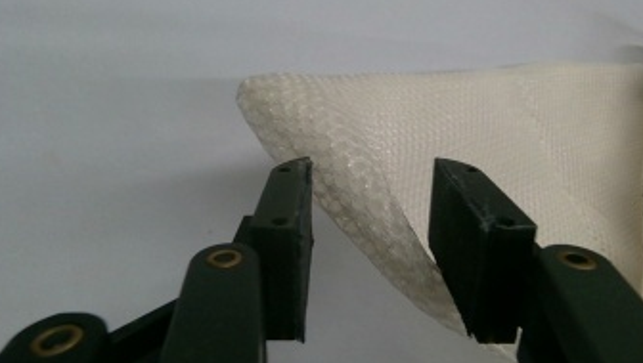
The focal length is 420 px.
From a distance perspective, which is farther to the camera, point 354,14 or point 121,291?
point 354,14

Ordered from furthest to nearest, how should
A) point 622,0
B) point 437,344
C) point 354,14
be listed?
point 622,0 → point 354,14 → point 437,344

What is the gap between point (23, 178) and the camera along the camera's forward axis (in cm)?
14.2

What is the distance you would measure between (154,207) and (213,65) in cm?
7.1

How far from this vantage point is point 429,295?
106 mm

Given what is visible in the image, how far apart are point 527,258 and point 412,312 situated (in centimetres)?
11.1

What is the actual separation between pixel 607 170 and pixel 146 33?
0.261m

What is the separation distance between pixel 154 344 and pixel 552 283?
65 millimetres

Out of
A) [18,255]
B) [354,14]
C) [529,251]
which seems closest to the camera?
[529,251]

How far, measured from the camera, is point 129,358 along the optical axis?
0.065m

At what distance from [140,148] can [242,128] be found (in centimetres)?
4.2

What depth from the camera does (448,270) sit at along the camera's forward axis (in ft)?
0.306

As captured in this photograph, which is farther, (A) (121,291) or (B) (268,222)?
(A) (121,291)

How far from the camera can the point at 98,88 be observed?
0.539 feet

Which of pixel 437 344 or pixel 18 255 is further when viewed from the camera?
pixel 437 344

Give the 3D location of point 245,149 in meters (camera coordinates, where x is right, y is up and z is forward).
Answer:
(-0.032, 0.013, 0.178)

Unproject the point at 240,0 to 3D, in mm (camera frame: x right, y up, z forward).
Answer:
(-41, 91, 210)

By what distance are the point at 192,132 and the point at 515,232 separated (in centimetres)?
13.5

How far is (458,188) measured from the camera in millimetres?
89

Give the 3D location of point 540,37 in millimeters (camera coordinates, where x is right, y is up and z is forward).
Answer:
(166, 109, 310)

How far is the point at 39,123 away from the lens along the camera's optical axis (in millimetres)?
151

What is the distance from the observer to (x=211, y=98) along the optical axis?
181 millimetres

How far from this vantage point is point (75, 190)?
5.77 inches
